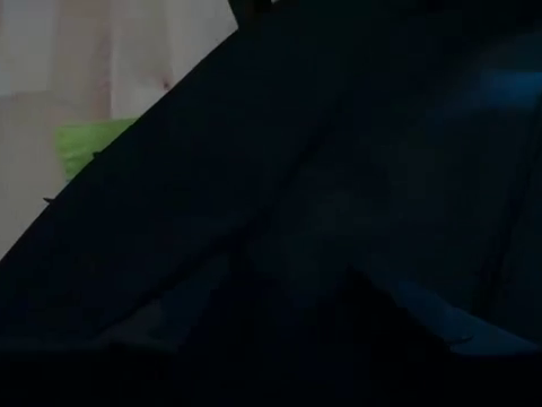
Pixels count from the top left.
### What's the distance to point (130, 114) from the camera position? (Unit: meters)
0.227m

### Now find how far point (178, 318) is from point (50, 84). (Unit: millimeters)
237mm

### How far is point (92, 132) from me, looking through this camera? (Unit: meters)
0.221m

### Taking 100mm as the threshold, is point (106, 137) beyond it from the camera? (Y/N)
Y

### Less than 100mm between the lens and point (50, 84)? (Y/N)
N

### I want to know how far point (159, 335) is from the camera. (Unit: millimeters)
59mm

